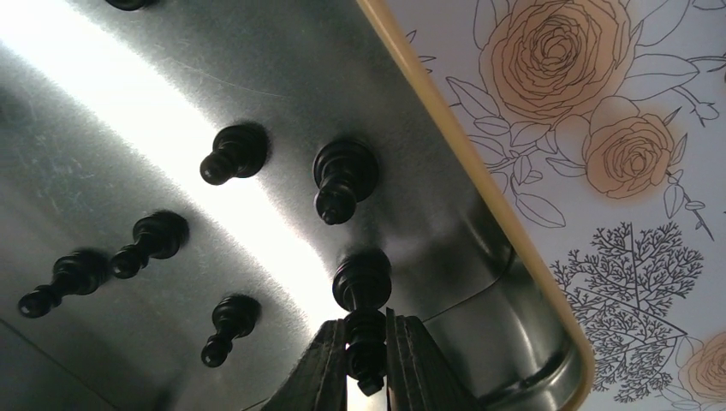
Compute the depth of the spot at (101, 314) in camera coordinates. In cm, please.
Answer:
14.1
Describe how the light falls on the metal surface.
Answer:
A bright band of glare runs diagonally across the shiny metal.
depth check: the spot @ (479, 170) beyond the spot at (375, 261)?
Answer:
No.
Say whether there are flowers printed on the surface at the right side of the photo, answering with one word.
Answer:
Yes
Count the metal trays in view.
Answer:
There is one metal tray.
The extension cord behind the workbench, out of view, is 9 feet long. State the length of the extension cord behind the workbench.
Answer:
9 feet
